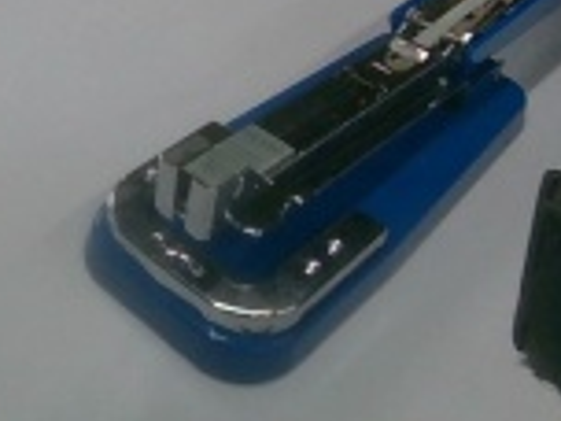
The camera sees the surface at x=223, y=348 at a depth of 17.1cm.
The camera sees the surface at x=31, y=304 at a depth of 17.9cm.
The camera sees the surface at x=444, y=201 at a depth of 21.8cm.
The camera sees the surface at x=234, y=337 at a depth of 17.2cm.
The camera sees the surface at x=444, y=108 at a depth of 22.8cm.
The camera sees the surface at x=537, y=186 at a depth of 23.8cm.
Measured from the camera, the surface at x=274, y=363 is 17.5cm away.
